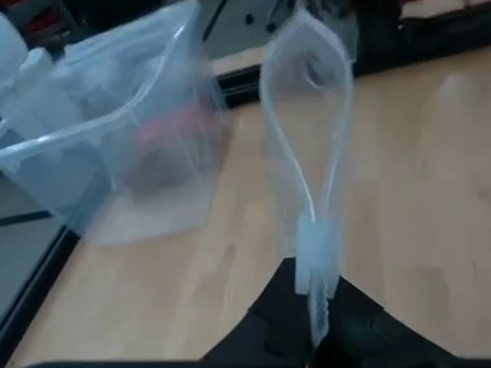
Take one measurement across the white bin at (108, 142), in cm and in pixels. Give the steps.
Real size: about 23.3 cm
Opposite edges: (75, 49), (125, 241)
Apparent size = sqrt((125 - 75)^2 + (241 - 49)^2) = 198 px
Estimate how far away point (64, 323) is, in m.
0.389
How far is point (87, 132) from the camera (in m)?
0.309
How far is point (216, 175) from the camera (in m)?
0.463
